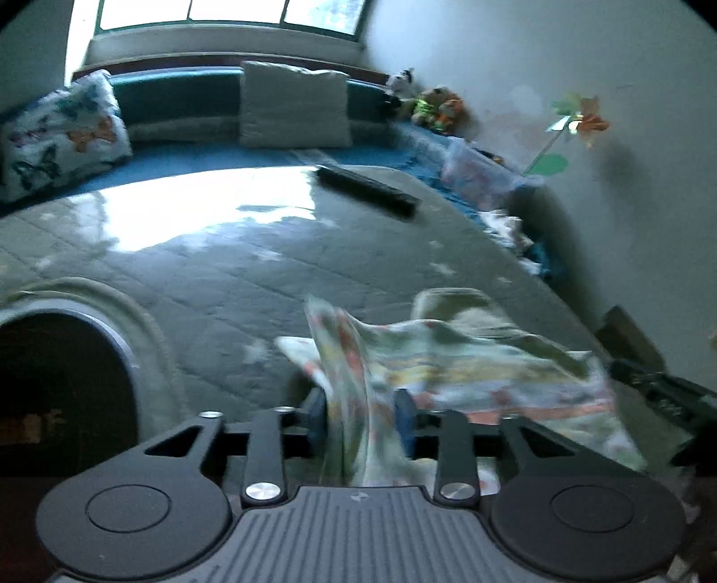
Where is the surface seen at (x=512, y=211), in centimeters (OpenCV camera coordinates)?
(67.7, -46.1, 133.5)

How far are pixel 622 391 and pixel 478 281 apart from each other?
23.7 cm

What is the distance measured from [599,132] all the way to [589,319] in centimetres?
86.0

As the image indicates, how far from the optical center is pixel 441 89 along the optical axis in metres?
1.60

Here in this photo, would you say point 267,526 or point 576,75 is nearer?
point 267,526

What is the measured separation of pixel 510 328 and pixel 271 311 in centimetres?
21.3

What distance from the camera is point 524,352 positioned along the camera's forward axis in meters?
0.28

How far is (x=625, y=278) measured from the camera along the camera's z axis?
3.587ft

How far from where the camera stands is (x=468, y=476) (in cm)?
6.5

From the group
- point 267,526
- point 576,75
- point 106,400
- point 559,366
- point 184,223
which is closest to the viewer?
point 267,526

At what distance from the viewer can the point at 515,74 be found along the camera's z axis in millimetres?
1242

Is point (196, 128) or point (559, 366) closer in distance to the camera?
point (559, 366)

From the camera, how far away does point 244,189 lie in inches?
15.64

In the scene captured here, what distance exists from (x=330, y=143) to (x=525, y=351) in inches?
65.43

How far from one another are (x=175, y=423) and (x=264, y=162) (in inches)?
55.05

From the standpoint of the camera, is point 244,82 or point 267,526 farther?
point 244,82

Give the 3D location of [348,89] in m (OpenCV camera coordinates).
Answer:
(-0.076, -1.285, 1.593)

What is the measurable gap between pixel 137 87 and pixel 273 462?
1.78 metres

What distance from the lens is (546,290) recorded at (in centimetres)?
41.7

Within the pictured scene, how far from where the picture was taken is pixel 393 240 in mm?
393

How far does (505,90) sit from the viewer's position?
52.23 inches

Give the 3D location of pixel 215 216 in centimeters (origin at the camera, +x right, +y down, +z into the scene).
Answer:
(-16.6, -11.0, 33.9)

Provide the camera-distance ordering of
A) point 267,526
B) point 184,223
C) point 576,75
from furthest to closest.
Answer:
1. point 576,75
2. point 184,223
3. point 267,526
